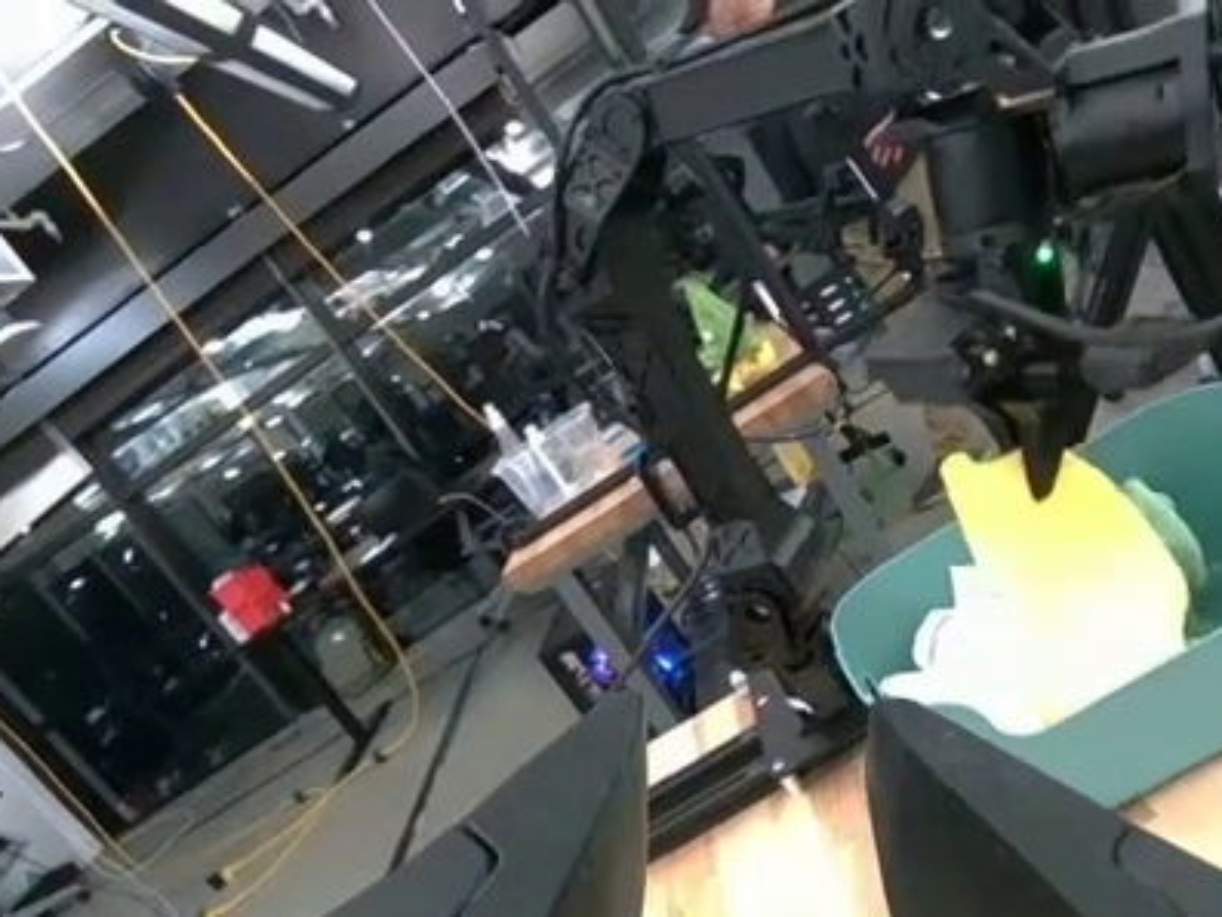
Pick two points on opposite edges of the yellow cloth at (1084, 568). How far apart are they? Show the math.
Real size ≈ 9.2 cm
Endpoints: (998, 591), (1165, 548)
Size in the image = sqrt((1165 - 998)^2 + (591 - 548)^2) = 172 px
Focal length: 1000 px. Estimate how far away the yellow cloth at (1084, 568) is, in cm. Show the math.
Depth = focal length * real size / size in the image = 1000 * 9.2 / 172 = 53.5 cm
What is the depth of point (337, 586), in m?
4.675
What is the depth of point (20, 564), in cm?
459.5
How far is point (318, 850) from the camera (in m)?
3.974
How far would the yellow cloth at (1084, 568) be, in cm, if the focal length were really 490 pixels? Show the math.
Depth = focal length * real size / size in the image = 490 * 9.2 / 172 = 26.2 cm
